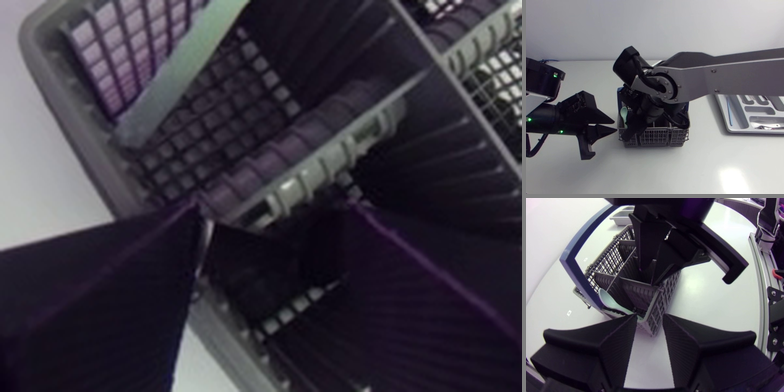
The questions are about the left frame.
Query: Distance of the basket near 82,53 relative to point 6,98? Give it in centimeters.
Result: 11.0
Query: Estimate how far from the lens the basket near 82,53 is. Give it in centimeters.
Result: 13.6
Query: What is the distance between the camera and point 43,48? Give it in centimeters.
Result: 11.8
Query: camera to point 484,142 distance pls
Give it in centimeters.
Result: 13.0
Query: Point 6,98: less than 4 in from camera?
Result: no
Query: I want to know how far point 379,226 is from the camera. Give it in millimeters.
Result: 90
